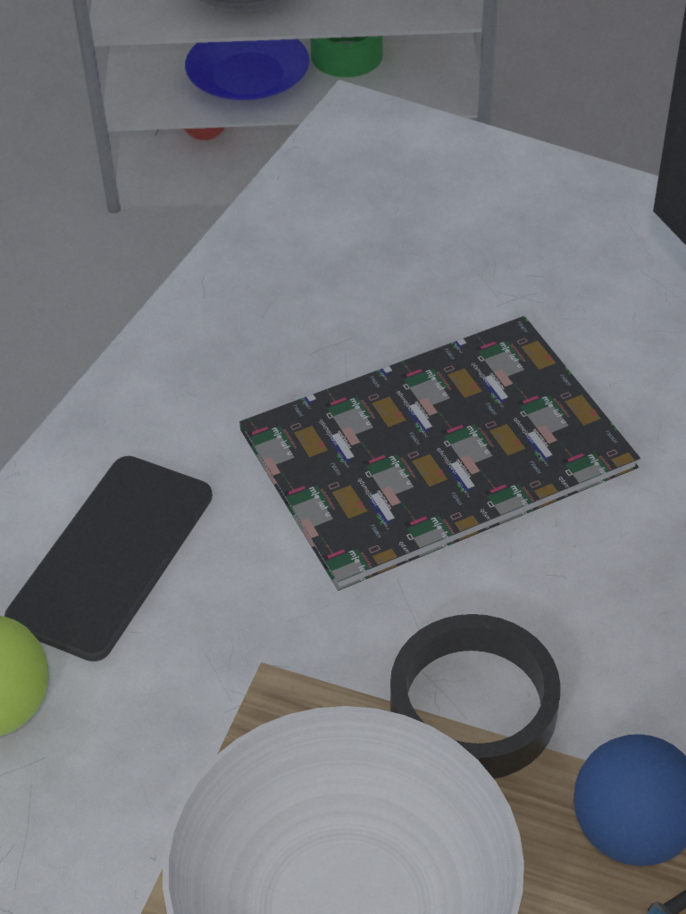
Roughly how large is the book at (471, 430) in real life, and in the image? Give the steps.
Physical span ≈ 21.4 cm
Edges: (287, 506), (581, 386)
Span in the image = √((581 − 287)² + (506 − 386)²) = 318 px
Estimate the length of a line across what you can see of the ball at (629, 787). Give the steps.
Physical span ≈ 6.5 cm
Edges: (629, 735), (629, 864)
Span in the image = 864 − 735 = 129 px
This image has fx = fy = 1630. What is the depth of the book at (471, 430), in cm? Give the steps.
Depth = focal length × physical span ÷ span in the image = 1630 × 21.4 ÷ 318 = 109.7 cm
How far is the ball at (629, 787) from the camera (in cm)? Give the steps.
Depth = focal length × physical span ÷ span in the image = 1630 × 6.5 ÷ 129 = 82.1 cm
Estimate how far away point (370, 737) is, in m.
0.862
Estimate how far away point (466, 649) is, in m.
0.943
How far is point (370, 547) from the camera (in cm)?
98.3
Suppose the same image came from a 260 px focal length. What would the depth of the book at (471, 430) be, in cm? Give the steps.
Depth = focal length × physical span ÷ span in the image = 260 × 21.4 ÷ 318 = 17.5 cm
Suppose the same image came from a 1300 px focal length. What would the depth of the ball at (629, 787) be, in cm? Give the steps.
Depth = focal length × physical span ÷ span in the image = 1300 × 6.5 ÷ 129 = 65.5 cm
